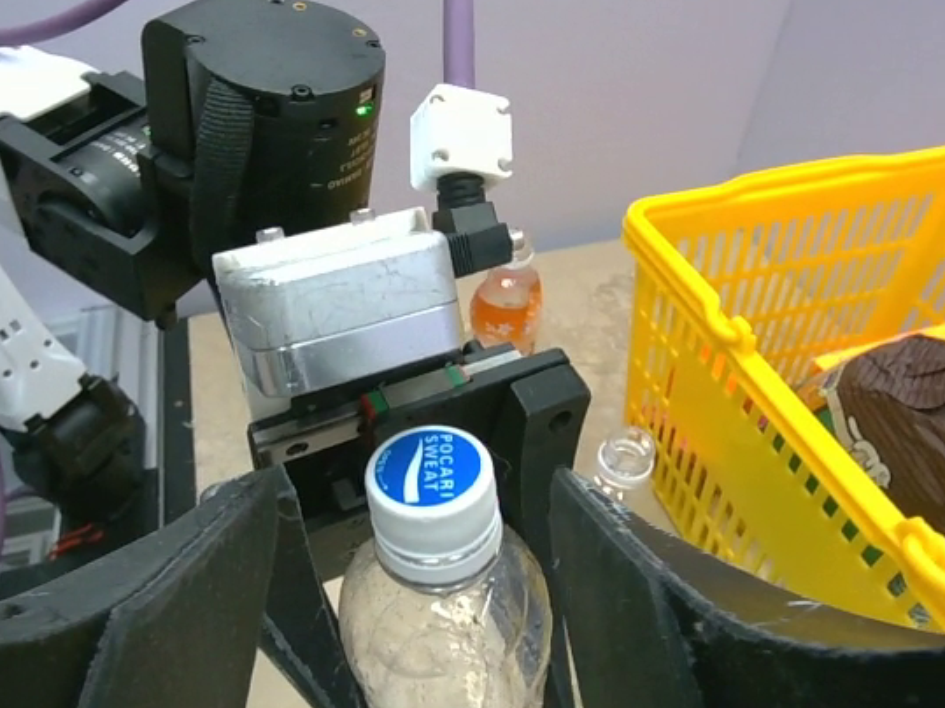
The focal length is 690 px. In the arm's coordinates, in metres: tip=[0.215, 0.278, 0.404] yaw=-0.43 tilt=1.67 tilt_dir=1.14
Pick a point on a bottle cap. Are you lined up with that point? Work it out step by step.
Bottle cap: at (433, 475)
Going straight down, the gripper lands at: (411, 488)
Offset right in the picture ~ 0.005 m
Offset up in the picture ~ 0.003 m
Picture right, in the arm's axes = (cos(yaw), sin(yaw)) = (cos(-0.43), sin(-0.43)) = (0.909, -0.417)
Picture up, in the arm's axes = (-sin(yaw), cos(yaw)) = (0.417, 0.909)
Move = offset right * picture right + offset up * picture up = 0.005 * (0.909, -0.417) + 0.003 * (0.417, 0.909) = (0.006, 0.001) m
Target = tip + move = (0.215, 0.278) + (0.006, 0.001) = (0.221, 0.279) m
Distance to move = sqrt(0.006**2 + 0.001**2) = 0.006 m
Lined up (within 0.02 m)? 0.006 < 0.02, so yes
